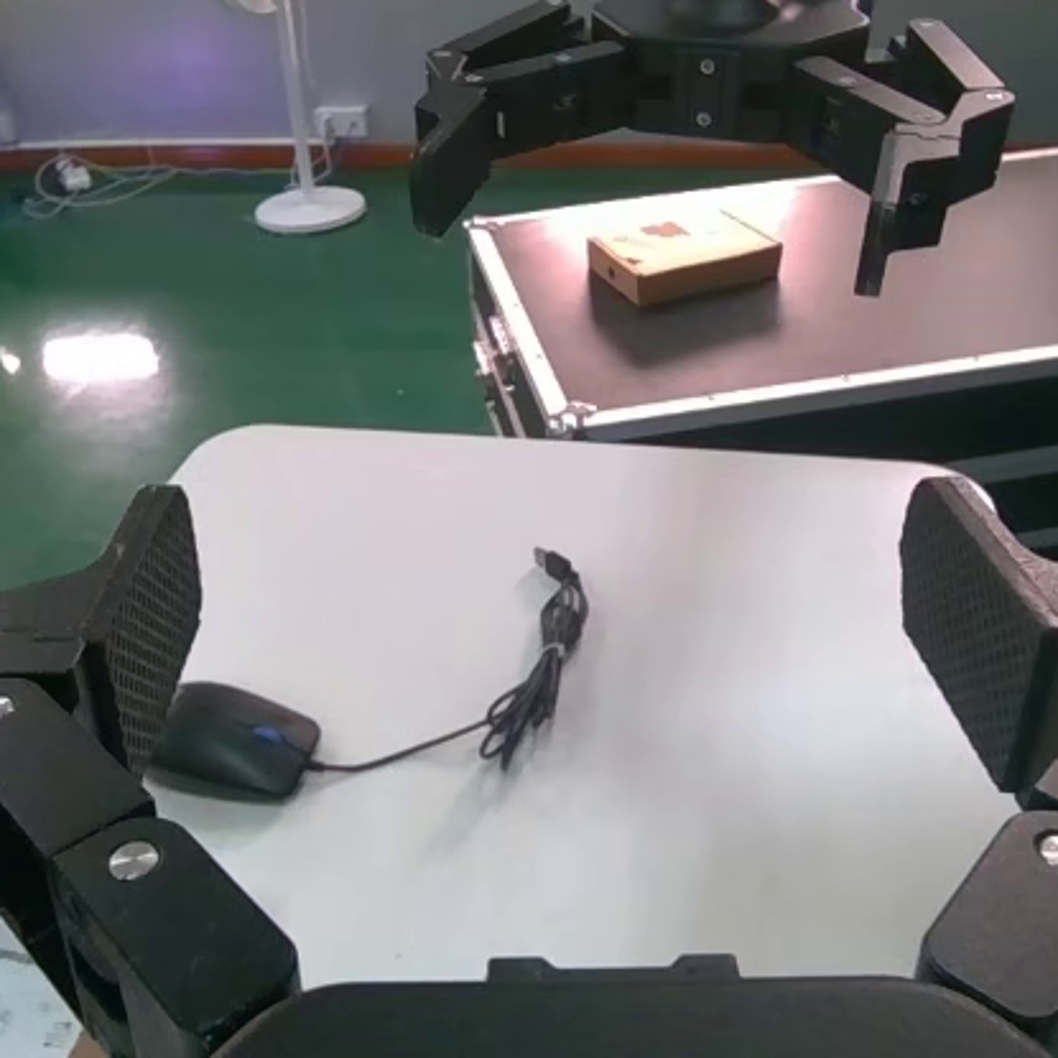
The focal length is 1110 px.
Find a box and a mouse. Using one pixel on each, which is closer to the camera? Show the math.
Box: at (687, 256), depth ≈ 161.0 cm
Mouse: at (238, 740), depth ≈ 58.4 cm
Depths: 58.4 < 161.0
Closer to the camera: mouse
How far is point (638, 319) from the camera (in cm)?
154.7
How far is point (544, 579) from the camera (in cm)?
71.0
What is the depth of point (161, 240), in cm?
340.3
